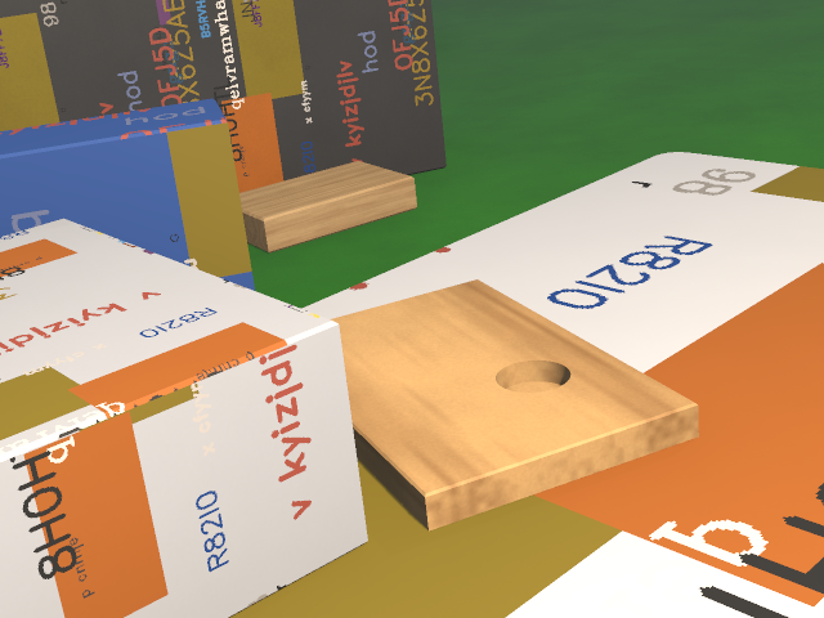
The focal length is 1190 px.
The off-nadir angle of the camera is 68 degrees.
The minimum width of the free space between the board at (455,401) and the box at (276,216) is 90 millimeters.
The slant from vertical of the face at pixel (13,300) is 90 degrees.
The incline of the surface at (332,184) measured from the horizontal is 0 degrees.
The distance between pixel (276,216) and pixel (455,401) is 157 millimeters.
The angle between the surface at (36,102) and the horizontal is 90 degrees.
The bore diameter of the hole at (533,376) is 17 millimeters.
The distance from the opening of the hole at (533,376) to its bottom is 6 millimeters.
